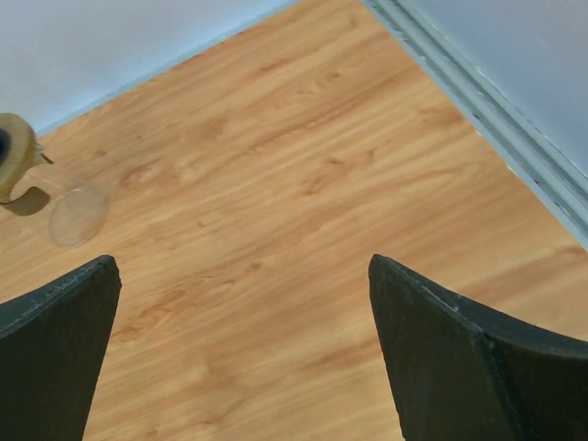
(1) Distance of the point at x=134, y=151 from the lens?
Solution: 20.8 in
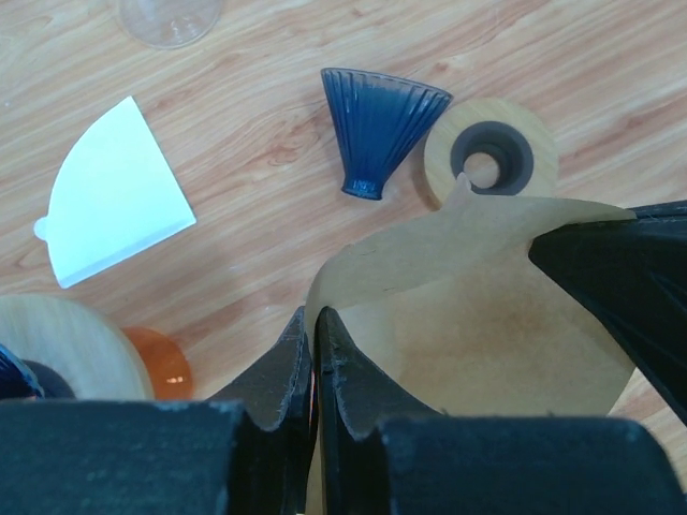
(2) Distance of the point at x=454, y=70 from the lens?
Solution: 15.0 in
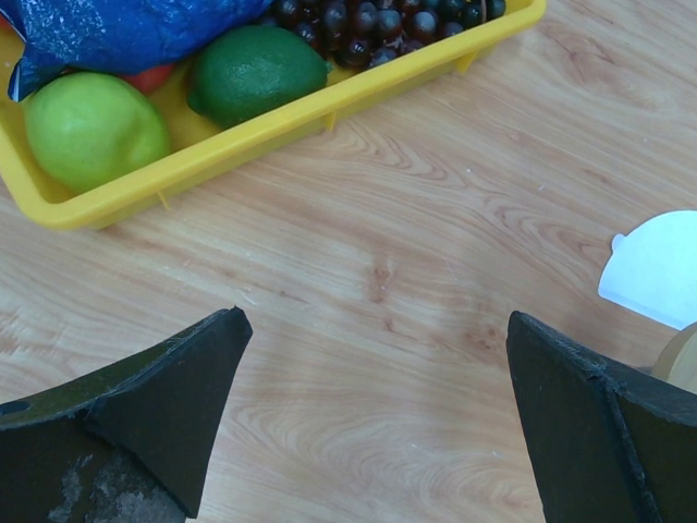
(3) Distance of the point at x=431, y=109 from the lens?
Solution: 14.8 in
